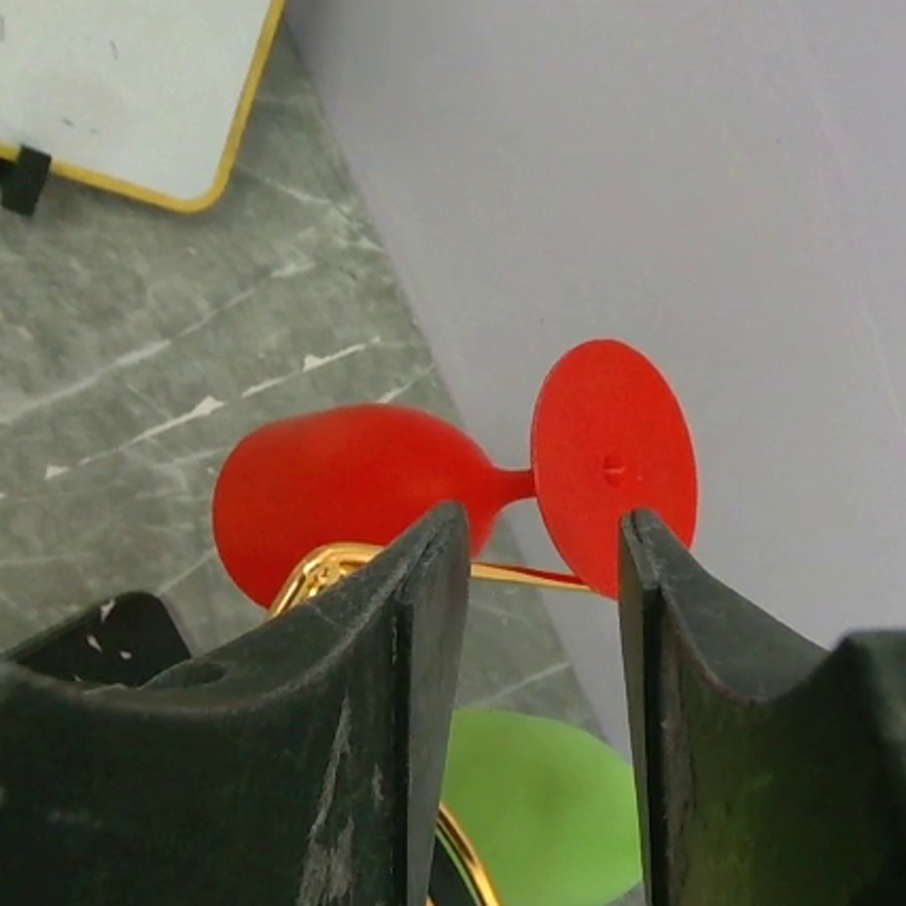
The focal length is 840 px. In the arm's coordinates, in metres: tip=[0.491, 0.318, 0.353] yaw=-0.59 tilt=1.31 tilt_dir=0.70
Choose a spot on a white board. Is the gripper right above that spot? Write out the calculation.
White board: at (100, 45)
Going straight down, the gripper lands at: (20, 611)
Error right in the image ≈ -0.029 m (as if seen from straight overhead; perspective puts the point's pixel right of the landing spot)
Error up in the image ≈ 0.257 m
Image right, in the arm's axes = (cos(yaw), sin(yaw)) = (cos(-0.59), sin(-0.59)) = (0.831, -0.556)
Image up, in the arm's axes = (-sin(yaw), cos(yaw)) = (0.556, 0.831)
Move = error right × image right + error up × image up = -0.029 × (0.831, -0.556) + 0.257 × (0.556, 0.831) = (0.119, 0.230) m
Goal = tip + move = (0.491, 0.318) + (0.119, 0.230) = (0.610, 0.548) m
Length of the move = √(0.119² + 0.230²) = 0.259 m
Lined up (within 0.02 m)? 0.259 ≥ 0.02, so no
